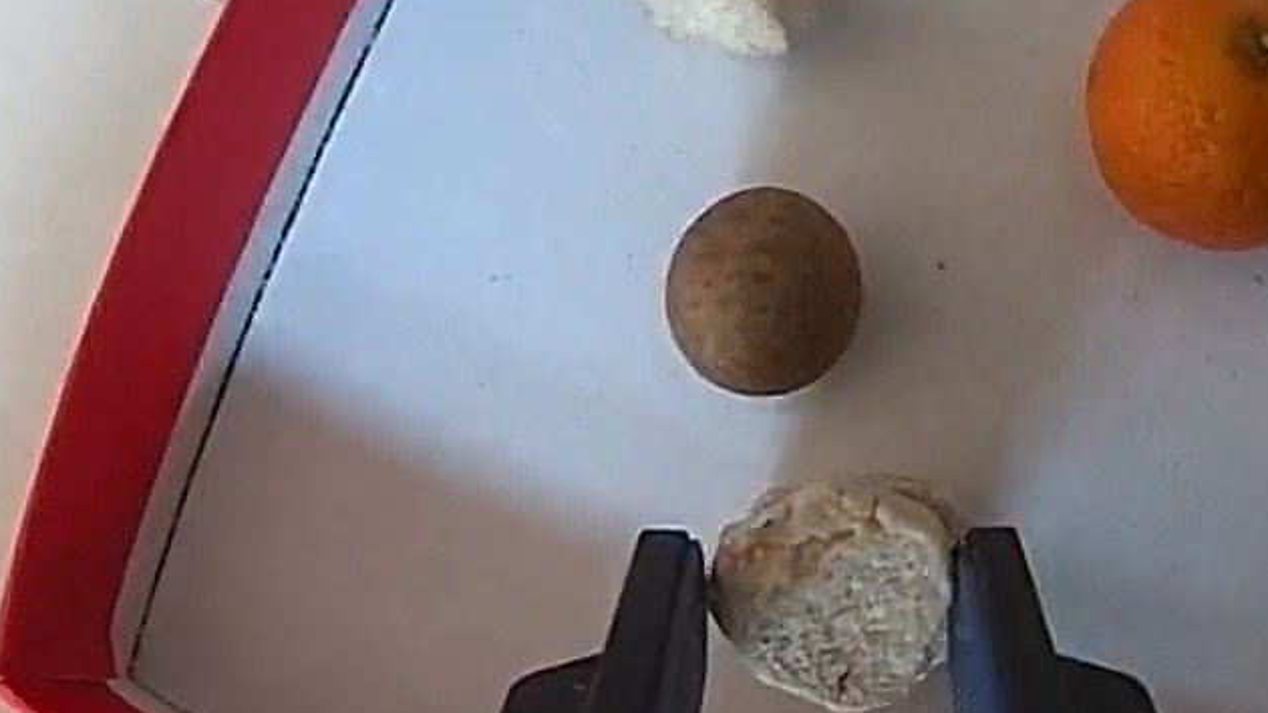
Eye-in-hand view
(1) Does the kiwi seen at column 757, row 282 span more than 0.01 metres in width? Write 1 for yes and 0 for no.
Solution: 1
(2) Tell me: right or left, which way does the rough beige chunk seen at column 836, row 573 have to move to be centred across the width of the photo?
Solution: left
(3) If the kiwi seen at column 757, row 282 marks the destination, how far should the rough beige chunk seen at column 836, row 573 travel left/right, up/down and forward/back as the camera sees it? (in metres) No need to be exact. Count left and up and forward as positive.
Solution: +0.01, +0.03, +0.02
